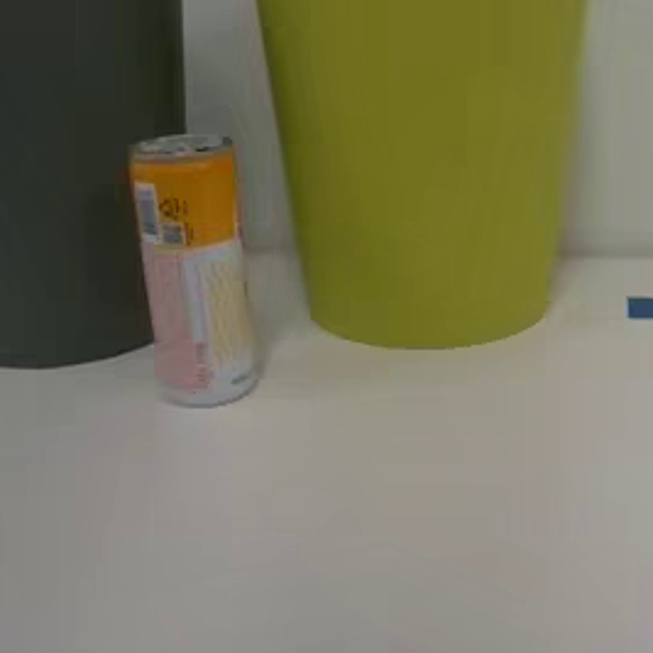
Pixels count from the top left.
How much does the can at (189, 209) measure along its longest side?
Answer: 139 mm
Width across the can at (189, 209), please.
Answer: 50 mm
